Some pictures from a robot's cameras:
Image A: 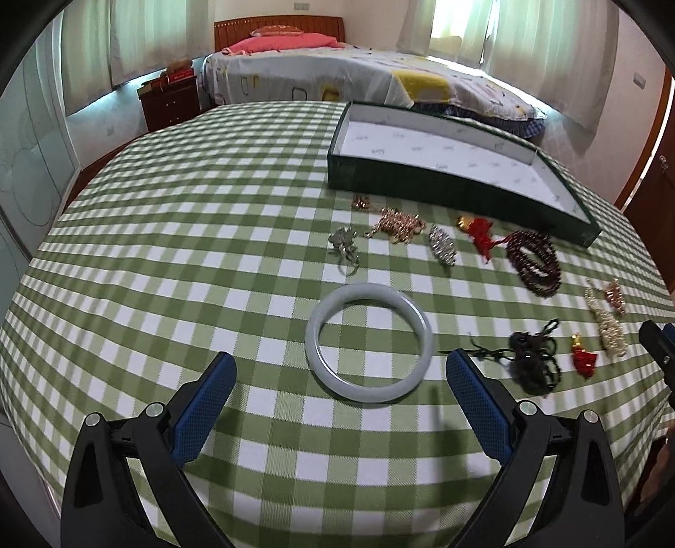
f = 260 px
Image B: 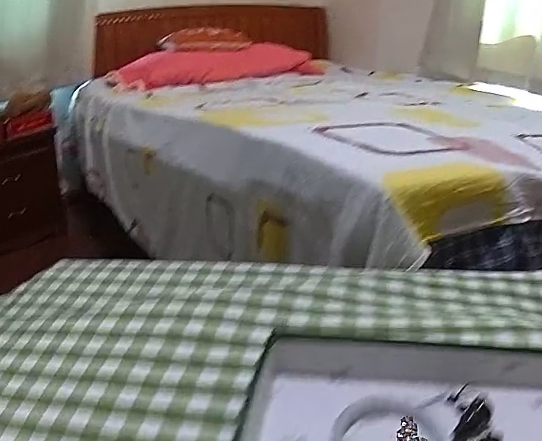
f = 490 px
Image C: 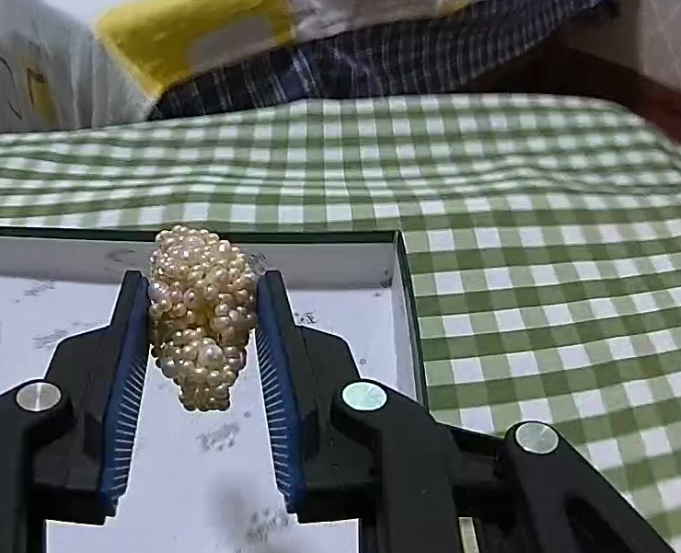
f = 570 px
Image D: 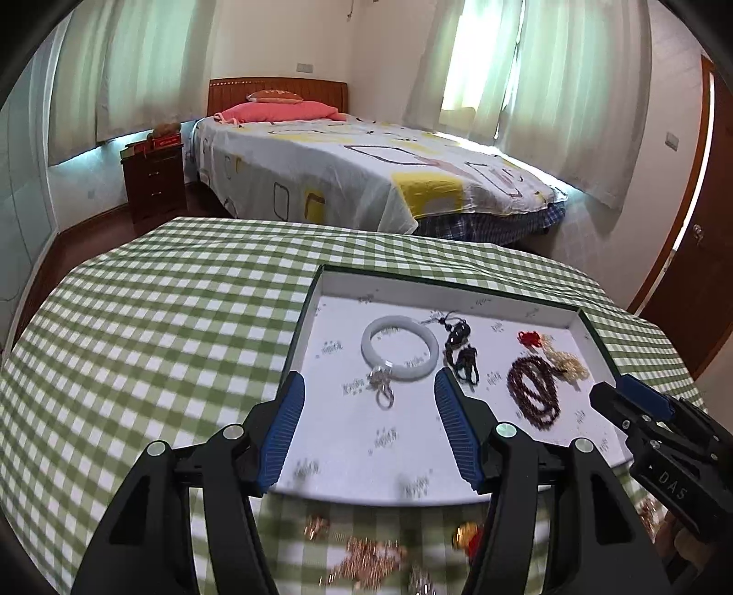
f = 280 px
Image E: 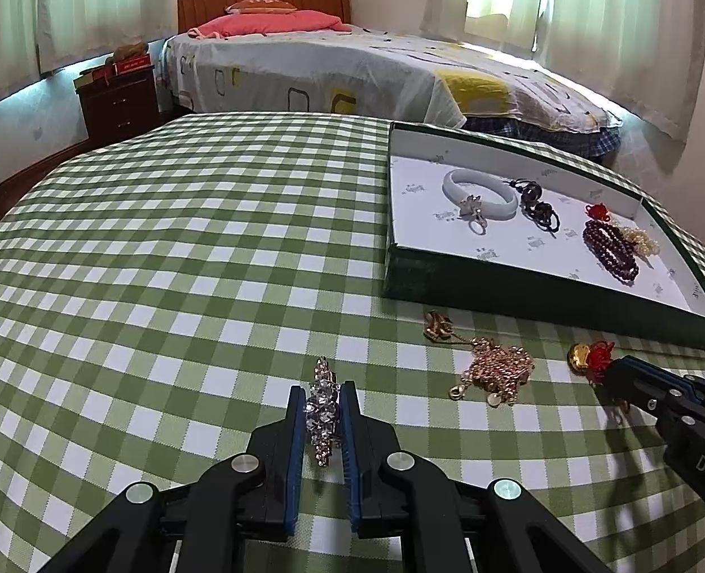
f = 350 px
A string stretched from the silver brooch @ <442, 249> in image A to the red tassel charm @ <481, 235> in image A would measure 4.6cm.
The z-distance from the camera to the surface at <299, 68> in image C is 60.7cm.
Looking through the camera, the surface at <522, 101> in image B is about 167.8cm away.
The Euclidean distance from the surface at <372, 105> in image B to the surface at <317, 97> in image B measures 19.2cm.
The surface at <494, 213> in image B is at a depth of 63.8cm.
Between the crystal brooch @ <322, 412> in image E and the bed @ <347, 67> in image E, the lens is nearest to the crystal brooch.
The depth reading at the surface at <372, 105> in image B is 117.6cm.
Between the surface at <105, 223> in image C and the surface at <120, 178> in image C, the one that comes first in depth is the surface at <105, 223> in image C.
